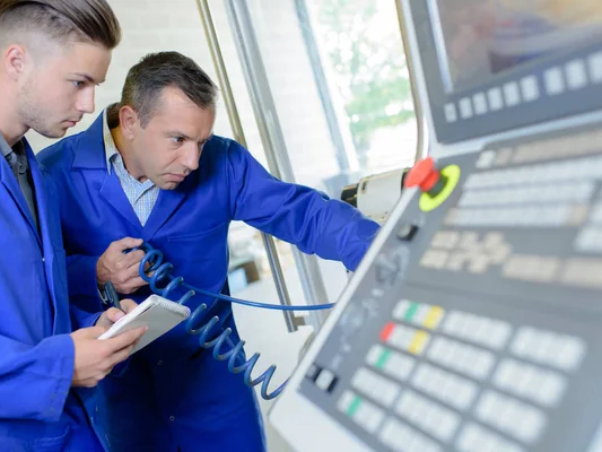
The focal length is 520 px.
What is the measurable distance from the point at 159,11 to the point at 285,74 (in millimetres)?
1112

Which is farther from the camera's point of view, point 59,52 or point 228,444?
point 228,444

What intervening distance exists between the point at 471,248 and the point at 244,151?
102 cm

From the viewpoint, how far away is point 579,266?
383 millimetres

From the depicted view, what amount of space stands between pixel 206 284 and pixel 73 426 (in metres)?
0.49

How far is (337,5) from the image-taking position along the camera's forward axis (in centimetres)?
231

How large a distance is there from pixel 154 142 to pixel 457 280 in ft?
3.22

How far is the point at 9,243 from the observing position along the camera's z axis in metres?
0.90

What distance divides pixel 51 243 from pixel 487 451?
91 centimetres

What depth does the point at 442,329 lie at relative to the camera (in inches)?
17.7

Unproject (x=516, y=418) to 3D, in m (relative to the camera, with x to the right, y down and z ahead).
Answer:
(0.14, 0.13, 0.34)

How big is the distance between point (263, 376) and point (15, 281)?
0.52 metres

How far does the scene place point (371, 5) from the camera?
2.25 metres

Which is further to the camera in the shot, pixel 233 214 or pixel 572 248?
pixel 233 214

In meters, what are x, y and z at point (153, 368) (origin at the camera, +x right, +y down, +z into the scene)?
(-0.38, 0.37, 1.36)

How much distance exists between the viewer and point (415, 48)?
24.9 inches

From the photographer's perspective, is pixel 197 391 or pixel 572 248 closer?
pixel 572 248

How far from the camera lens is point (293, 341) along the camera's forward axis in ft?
9.83

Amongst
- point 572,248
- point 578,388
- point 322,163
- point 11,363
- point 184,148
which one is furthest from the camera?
point 322,163

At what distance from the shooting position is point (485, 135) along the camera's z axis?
0.57 metres

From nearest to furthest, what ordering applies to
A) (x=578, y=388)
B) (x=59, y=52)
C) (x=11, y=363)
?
(x=578, y=388), (x=11, y=363), (x=59, y=52)

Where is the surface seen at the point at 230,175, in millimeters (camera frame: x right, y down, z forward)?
(-186, -134, 1390)

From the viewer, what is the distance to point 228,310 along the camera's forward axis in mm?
1440
